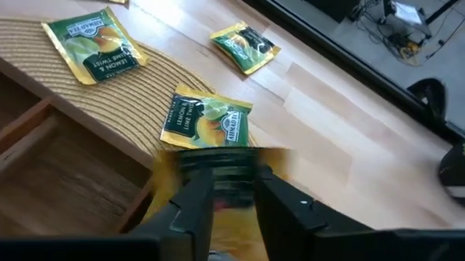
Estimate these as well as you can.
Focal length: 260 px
Question: how far is the yellow-green sachet at (94, 51) off the gripper centerline, left or right in metres? Number only. Use signs: + is right.
Answer: -0.118

Question: Looking at the wrist camera feed, what's the up/down separation between the yellow-green sachet at (94, 51) and the gripper's pointing line in metres? Number only. Use signs: + is down.
Answer: -0.049

Question: how far is the yellow-green sachet at (94, 51) in front of gripper along the direction its pointing
[metres] Number only.
Answer: 0.144

